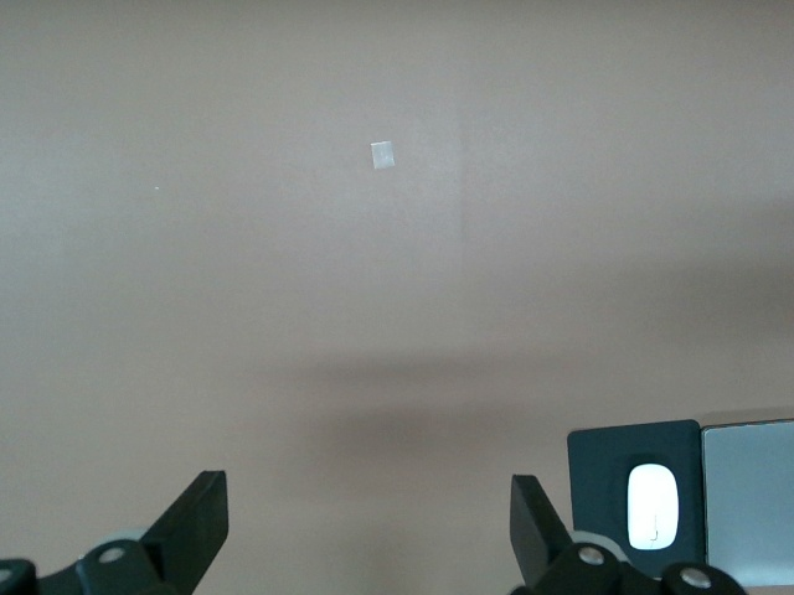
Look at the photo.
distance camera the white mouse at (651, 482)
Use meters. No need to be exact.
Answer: 0.58 meters
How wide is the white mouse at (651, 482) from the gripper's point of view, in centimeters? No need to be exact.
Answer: 6 centimeters
